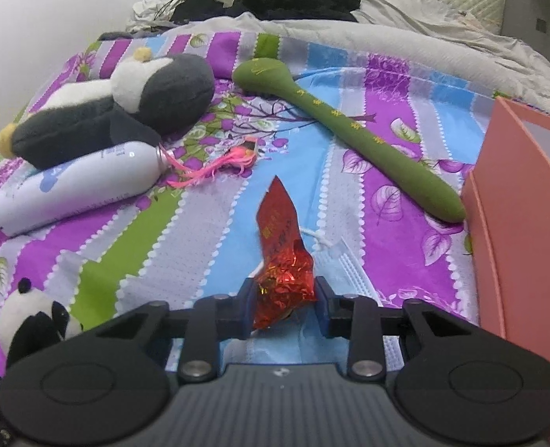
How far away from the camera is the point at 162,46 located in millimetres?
543

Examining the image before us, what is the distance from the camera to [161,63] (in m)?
0.317

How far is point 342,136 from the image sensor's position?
1.070ft

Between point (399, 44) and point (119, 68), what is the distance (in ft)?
1.600

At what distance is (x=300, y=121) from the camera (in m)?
0.377

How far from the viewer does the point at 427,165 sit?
0.974 ft

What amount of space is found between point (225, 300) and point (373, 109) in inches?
14.66

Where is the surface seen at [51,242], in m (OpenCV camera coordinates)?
(-0.232, 0.021, 0.237)

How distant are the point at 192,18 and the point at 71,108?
1.493 m

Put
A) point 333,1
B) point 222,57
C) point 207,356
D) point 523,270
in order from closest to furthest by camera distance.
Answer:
1. point 207,356
2. point 523,270
3. point 222,57
4. point 333,1

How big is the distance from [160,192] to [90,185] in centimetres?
7.9

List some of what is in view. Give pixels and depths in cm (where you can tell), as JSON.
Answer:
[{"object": "salmon box", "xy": [514, 207], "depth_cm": 15.3}, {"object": "panda", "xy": [31, 317]}, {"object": "big grey-and-white plush", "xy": [121, 113], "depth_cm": 31.0}, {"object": "white bottle", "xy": [78, 184], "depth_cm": 25.3}, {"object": "blue face mask", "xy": [341, 270], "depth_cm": 21.1}, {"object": "pink tassel", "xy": [231, 160], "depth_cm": 28.9}]

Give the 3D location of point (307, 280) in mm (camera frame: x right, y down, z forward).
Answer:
(17, 30, 150)

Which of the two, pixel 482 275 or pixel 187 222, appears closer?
pixel 482 275

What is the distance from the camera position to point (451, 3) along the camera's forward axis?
3.582 feet

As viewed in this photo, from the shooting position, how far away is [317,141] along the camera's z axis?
34.3cm

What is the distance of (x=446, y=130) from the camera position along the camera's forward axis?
35.5cm

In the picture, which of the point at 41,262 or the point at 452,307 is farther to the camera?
the point at 41,262
